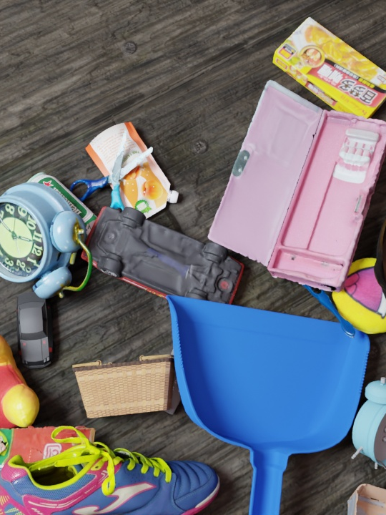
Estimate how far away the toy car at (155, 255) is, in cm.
78.4
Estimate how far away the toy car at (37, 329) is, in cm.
78.0
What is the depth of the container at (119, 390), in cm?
74.4
